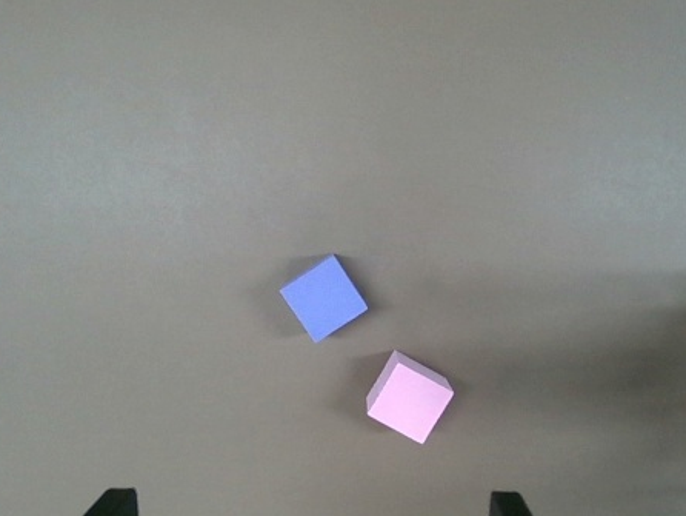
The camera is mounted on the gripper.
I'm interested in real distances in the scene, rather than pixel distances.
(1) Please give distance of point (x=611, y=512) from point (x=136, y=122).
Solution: 0.659 metres
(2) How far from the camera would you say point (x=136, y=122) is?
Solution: 0.606 metres
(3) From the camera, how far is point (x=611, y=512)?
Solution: 0.642 metres
